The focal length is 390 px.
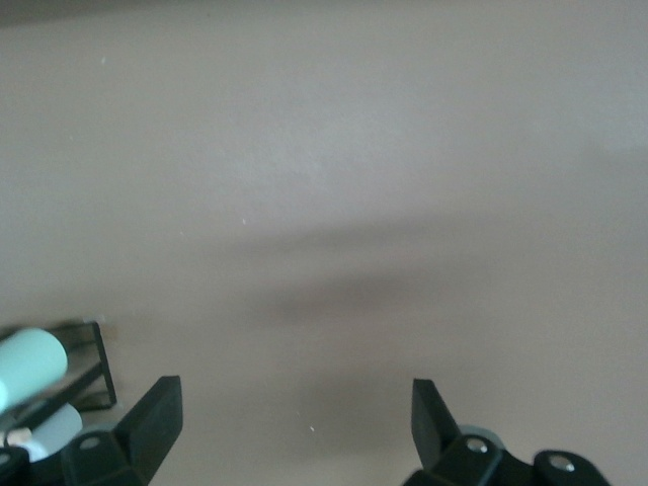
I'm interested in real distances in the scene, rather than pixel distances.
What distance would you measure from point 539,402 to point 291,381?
375 millimetres

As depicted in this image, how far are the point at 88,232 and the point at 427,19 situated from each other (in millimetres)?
541

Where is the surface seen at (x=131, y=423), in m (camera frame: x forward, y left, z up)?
(0.116, 0.058, -0.054)

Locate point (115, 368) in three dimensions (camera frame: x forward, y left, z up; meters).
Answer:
(0.569, 0.309, -0.181)

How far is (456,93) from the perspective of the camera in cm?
52.2

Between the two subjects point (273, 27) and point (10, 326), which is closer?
point (273, 27)

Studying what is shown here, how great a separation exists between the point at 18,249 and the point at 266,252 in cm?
34.8

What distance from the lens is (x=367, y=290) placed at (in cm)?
55.8

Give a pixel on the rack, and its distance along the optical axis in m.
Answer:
(87, 370), 0.567 m

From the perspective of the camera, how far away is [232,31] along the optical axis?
50.7cm

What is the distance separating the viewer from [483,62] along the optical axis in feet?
1.695

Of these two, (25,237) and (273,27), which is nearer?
(273,27)

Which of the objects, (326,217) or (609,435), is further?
(609,435)

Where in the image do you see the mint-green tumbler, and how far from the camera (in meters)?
(30,365), 0.445 meters

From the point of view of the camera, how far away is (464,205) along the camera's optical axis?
543 mm

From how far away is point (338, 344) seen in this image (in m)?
0.569

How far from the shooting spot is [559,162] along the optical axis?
0.537 metres

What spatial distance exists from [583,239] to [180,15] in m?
0.628

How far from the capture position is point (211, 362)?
57.0 centimetres
